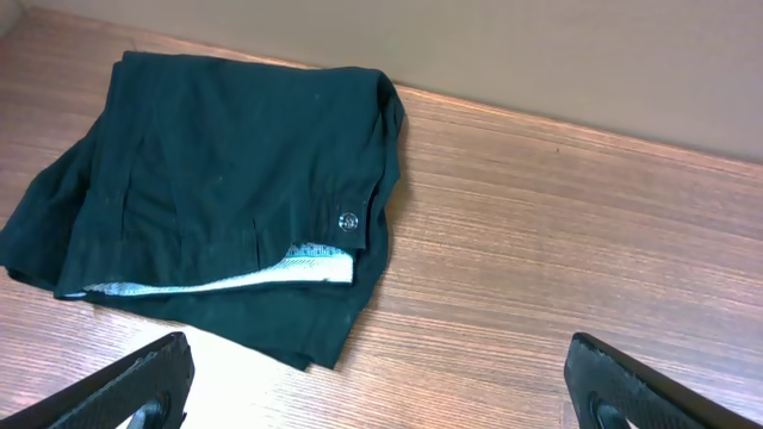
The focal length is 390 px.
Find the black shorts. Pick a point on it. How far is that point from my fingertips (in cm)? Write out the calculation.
Where the fingertips would meet: pixel (378, 352), depth ≈ 9.5 cm
Black shorts: pixel (227, 179), depth ≈ 32.9 cm
Forward = object depth − fingertip depth = 32.9 − 9.5 = 23.4 cm
Right of the fingertips ≈ -13.1 cm
Down from the fingertips ≈ -6.5 cm
Total distance = √(forward² + right² + down²) = √(23.4² + (-13.1)² + (-6.5)²) = 27.6 cm
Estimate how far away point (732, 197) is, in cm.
39.3
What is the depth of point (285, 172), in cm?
31.9
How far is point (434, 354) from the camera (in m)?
0.306
